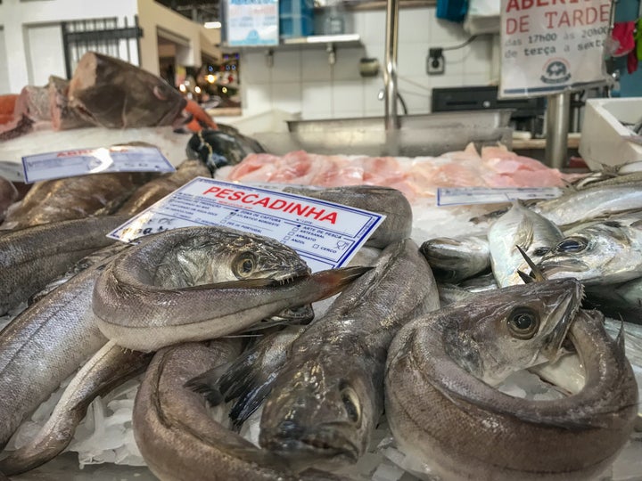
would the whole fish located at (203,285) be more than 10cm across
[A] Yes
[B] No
B
